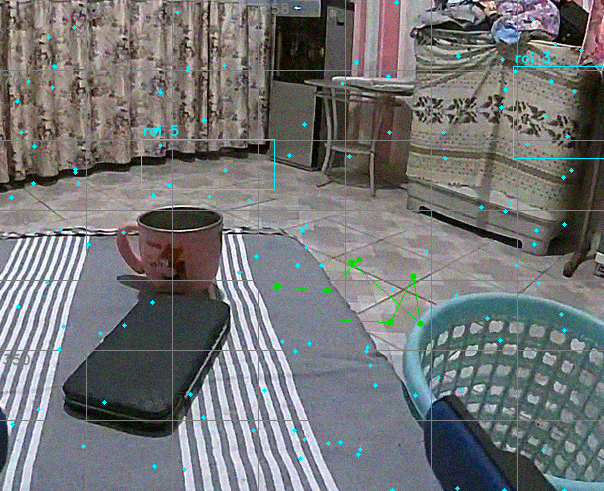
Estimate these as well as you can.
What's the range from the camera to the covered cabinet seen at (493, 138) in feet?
6.6
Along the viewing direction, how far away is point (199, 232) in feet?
1.4
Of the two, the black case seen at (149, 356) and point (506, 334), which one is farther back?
point (506, 334)
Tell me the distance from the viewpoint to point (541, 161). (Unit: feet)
6.2
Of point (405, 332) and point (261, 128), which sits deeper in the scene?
point (261, 128)
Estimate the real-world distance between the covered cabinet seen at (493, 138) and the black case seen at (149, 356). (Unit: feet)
6.5
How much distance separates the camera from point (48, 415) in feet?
1.0
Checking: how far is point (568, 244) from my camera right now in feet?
6.9
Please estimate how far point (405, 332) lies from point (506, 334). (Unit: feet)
3.0
